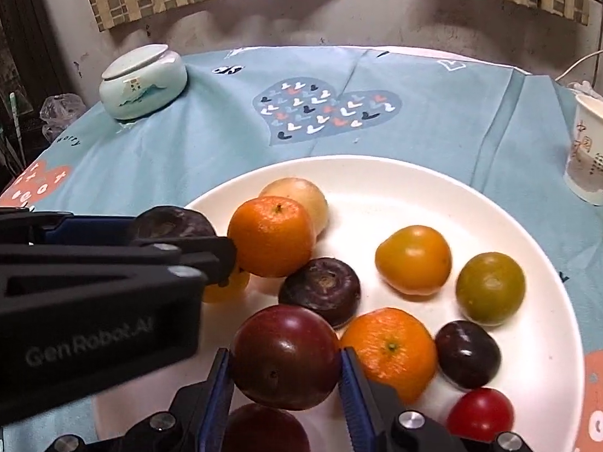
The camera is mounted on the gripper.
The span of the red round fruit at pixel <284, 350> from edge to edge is 36 millimeters.
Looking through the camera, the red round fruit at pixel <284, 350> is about 103 millimeters away.
